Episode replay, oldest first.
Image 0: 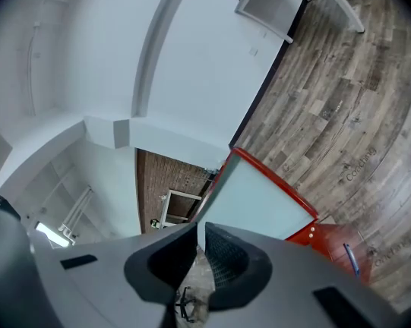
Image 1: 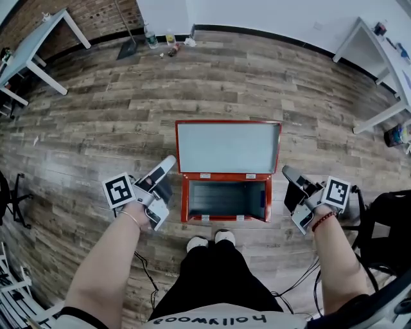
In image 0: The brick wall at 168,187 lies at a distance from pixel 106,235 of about 4.8m.
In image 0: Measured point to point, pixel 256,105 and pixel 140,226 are 4.7m apart.
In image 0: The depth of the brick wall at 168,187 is 2.3m.
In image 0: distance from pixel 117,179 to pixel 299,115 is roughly 2.9m
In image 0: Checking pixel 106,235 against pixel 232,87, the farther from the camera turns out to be pixel 106,235.
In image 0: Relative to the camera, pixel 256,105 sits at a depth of 1.3m.
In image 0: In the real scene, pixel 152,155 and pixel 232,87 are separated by 1.5m, point to point.
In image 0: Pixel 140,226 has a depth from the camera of 3.4m.
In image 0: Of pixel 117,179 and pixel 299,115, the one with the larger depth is pixel 117,179.
